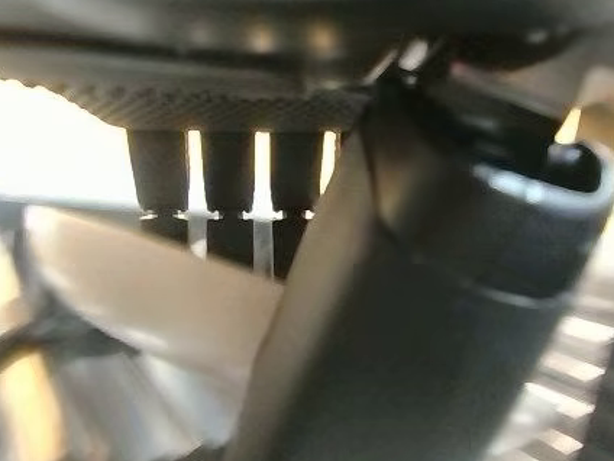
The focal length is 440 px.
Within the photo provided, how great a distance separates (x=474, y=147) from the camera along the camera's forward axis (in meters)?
0.056

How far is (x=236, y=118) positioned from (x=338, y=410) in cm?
6.0

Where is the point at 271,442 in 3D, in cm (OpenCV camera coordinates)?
(-0.6, 3.4, 6.8)

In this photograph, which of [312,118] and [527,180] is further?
[312,118]

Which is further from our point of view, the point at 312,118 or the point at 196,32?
the point at 312,118

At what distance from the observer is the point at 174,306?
90 millimetres

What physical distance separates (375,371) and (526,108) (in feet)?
0.130

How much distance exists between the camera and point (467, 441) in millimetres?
66

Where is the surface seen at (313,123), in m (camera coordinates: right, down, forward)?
(0.001, -0.020, 0.085)

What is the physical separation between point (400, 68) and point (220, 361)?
63mm

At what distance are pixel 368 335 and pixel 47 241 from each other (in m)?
0.074

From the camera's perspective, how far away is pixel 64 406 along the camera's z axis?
0.113m

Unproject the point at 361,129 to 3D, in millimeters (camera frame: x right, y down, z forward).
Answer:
(8, -14, 63)

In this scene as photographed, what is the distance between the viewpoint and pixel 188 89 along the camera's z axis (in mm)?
63

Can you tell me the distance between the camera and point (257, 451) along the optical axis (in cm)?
7.1

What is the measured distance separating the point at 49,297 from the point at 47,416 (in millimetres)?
32

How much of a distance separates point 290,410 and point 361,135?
1.67 inches

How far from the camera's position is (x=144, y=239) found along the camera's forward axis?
94 mm

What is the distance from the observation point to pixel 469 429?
0.065m

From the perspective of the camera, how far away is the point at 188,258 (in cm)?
9.3

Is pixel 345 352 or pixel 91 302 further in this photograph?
pixel 91 302
